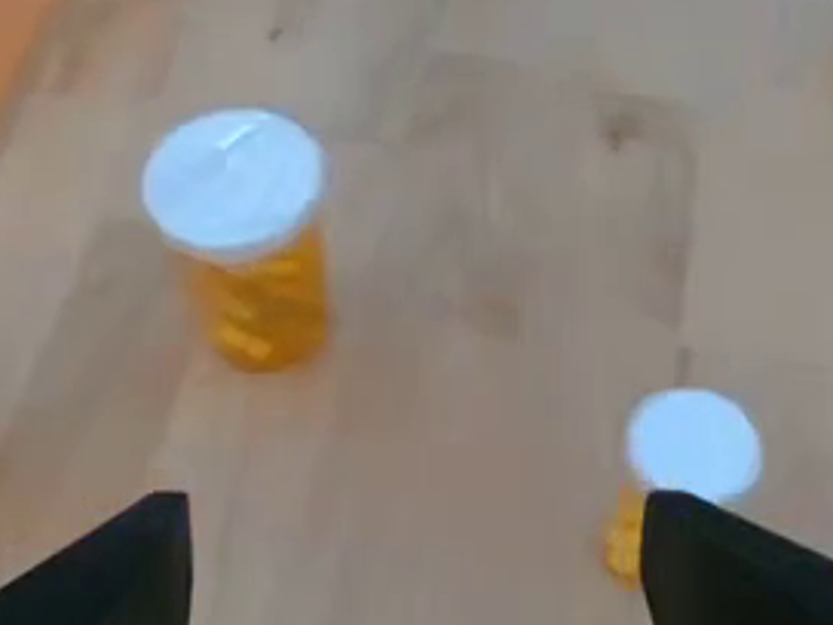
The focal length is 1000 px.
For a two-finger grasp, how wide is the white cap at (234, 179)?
Around 4.4 cm.

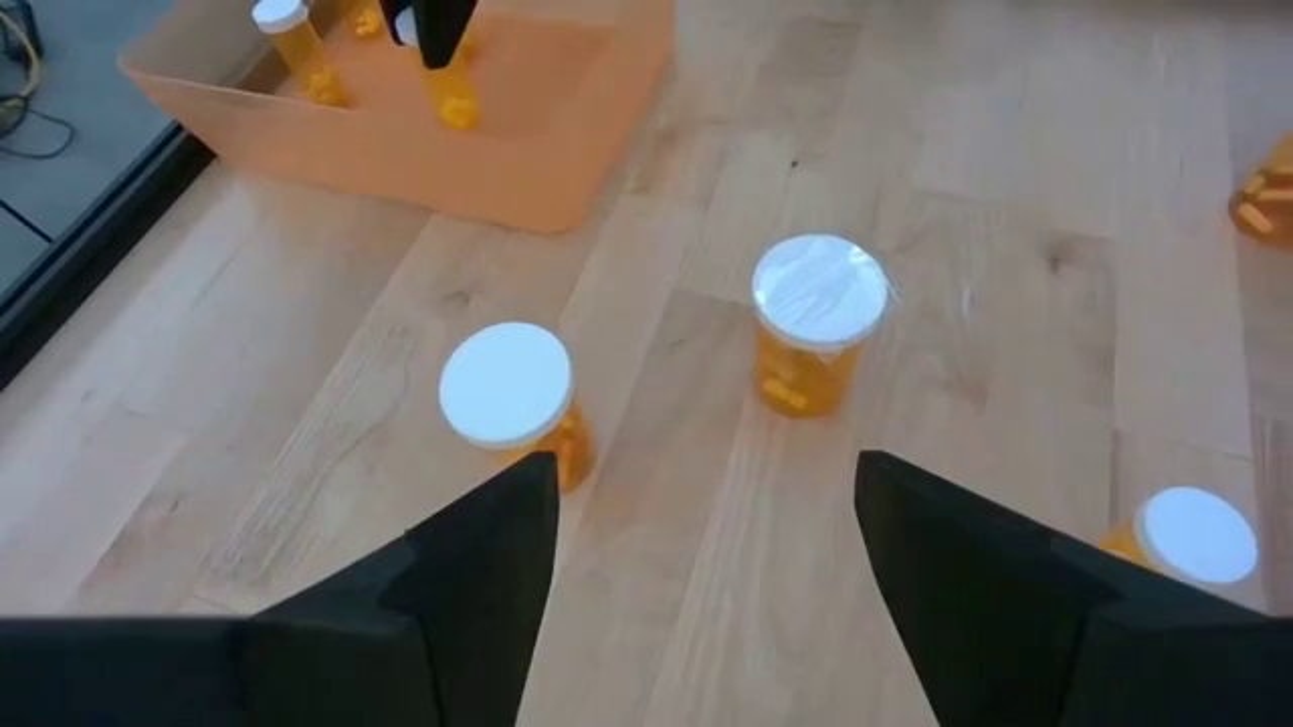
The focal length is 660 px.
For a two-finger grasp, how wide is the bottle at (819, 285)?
Around 3.8 cm.

